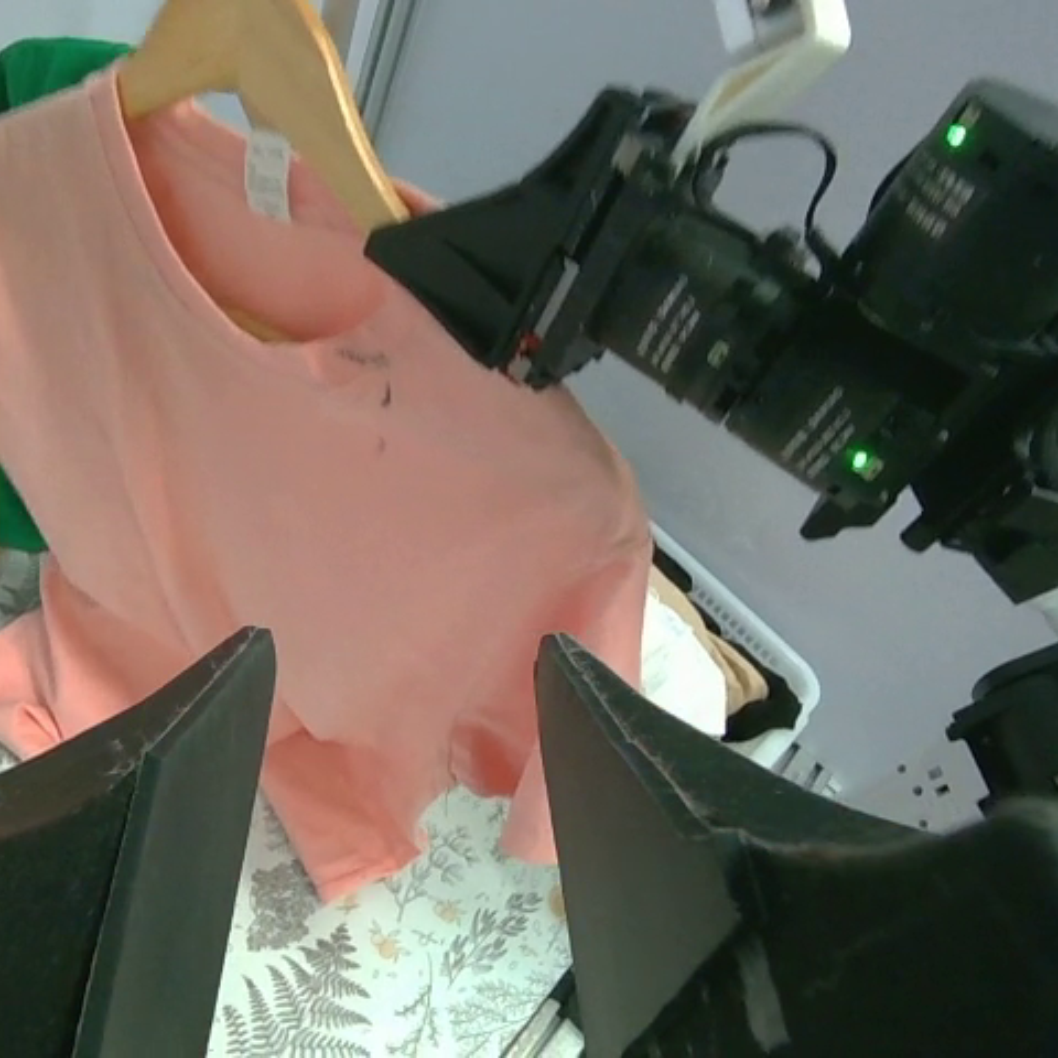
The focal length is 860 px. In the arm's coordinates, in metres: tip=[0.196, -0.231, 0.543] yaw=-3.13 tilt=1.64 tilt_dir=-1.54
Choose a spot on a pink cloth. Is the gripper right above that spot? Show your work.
Pink cloth: pixel (349, 490)
Spot straight below the gripper: below the image
Gap right in the image ~ 0.029 m
Gap up in the image ~ 0.219 m
Image right, in the arm's axes = (cos(yaw), sin(yaw)) = (cos(-3.13), sin(-3.13)) = (-1.000, -0.012)
Image up, in the arm's axes = (-sin(yaw), cos(yaw)) = (0.012, -1.000)
Move = gap right * image right + gap up * image up = 0.029 * (-1.000, -0.012) + 0.219 * (0.012, -1.000) = (-0.026, -0.219) m
New position = tip + move = (0.196, -0.231) + (-0.026, -0.219) = (0.170, -0.450) m
Length of the move = sqrt((-0.026)**2 + (-0.219)**2) = 0.221 m
Lined up (within 0.02 m)? 0.221 >= 0.02, so no
